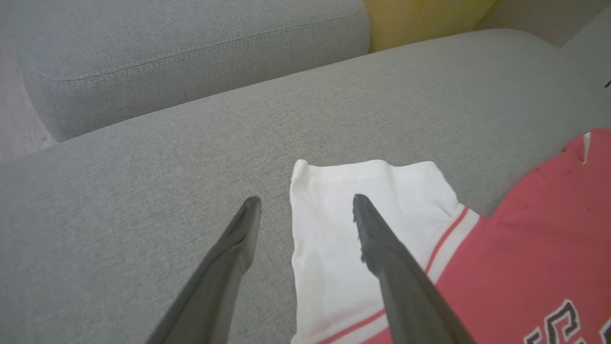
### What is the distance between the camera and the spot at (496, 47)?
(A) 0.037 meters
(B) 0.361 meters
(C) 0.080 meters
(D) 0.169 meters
B

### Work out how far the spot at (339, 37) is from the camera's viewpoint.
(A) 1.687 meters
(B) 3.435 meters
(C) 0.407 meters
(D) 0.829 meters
C

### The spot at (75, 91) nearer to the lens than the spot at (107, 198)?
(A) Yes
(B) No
B

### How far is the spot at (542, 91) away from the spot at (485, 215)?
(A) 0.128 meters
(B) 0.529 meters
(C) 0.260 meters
C

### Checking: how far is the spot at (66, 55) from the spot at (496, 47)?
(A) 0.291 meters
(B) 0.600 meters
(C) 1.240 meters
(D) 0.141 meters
B

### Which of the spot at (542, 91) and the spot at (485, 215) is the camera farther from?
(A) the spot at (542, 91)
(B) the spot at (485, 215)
A

